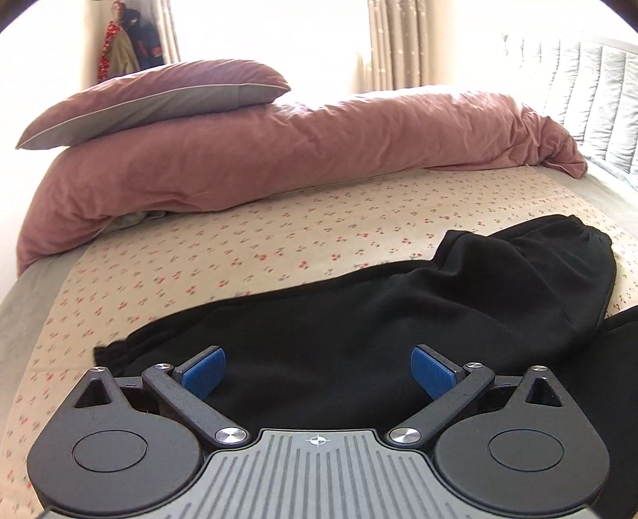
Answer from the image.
<question>Is the cherry-print sheet located at (239, 248) nearer to the camera than the rolled pink duvet located at (299, 151), or the other way round?</question>
<answer>the cherry-print sheet</answer>
<question>From where this photo was taken, how far away is the pillow located at (159, 95)?</question>
<answer>45.1 centimeters</answer>
<question>Estimate the camera's range to pixel (444, 55).</question>
<answer>176.4 centimeters</answer>
<question>From where this photo was taken, how far away is pixel (312, 166)?</question>
<answer>51.8 centimeters</answer>
<question>Where along the depth axis is pixel (287, 307), counting from the camera?</question>
<answer>30.3 centimeters</answer>
